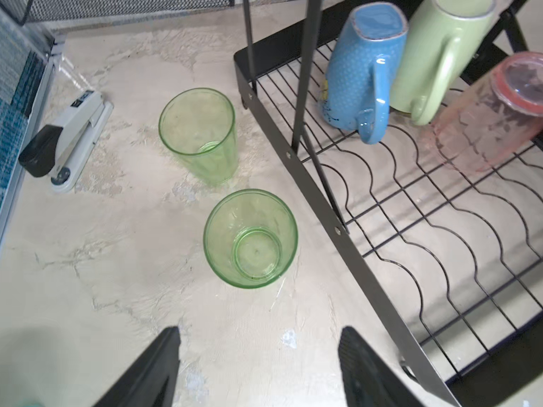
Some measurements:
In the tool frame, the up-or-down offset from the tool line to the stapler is 2mm up.
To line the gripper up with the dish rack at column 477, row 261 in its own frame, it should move 237mm right and 79mm down.
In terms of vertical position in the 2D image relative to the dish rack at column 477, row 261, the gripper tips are further down.
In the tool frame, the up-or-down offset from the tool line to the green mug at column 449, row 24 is 132mm up.
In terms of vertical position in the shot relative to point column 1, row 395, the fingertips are further up.
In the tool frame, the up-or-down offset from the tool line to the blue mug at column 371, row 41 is 116mm up.
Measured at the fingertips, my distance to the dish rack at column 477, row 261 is 288mm.
